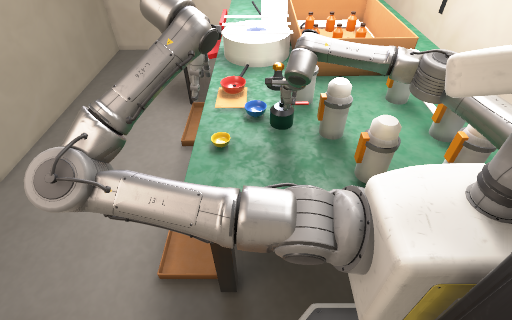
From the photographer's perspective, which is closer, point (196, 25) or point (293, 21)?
point (196, 25)

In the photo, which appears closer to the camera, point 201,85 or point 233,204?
point 233,204

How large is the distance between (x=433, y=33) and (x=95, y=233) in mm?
2631

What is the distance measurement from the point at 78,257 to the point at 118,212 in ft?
4.660

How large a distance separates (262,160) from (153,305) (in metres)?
0.952

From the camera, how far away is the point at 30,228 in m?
1.711

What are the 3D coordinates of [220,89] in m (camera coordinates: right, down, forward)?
(-0.160, -0.318, 1.307)

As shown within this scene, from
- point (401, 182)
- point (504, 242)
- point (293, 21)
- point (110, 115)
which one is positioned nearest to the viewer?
point (504, 242)

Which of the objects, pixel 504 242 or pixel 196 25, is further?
pixel 196 25

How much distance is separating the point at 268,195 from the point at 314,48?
0.496 m

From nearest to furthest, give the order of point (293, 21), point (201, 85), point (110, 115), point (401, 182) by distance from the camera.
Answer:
1. point (401, 182)
2. point (110, 115)
3. point (293, 21)
4. point (201, 85)

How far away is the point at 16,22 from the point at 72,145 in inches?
96.51

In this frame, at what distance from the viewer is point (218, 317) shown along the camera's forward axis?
1336mm

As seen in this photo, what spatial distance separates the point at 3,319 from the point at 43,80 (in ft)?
6.039

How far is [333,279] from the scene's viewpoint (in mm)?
1459

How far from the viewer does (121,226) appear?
1.712 m

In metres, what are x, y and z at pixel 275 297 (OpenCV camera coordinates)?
(0.094, 0.663, 1.398)

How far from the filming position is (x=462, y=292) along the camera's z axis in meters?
0.348

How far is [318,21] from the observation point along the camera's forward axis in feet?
6.330

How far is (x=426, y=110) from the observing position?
117.2 cm

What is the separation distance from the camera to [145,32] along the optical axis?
3537mm

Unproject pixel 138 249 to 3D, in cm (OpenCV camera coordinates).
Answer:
(-64.8, 49.4, 159.9)

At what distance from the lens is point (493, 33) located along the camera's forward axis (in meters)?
1.566
